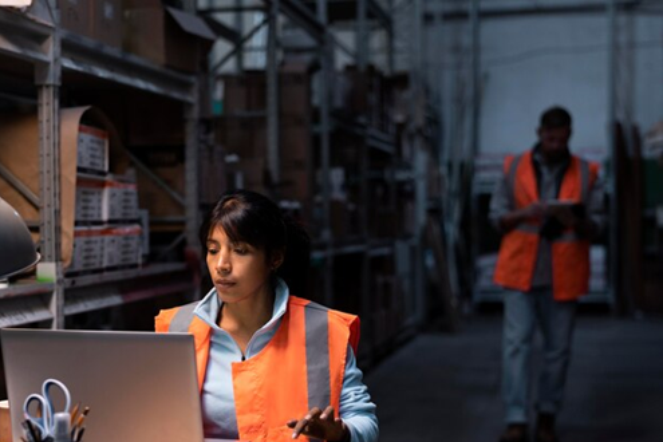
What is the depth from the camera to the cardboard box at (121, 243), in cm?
441.0
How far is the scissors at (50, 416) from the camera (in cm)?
195.4
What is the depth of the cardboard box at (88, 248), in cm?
407.4
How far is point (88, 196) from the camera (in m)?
4.090
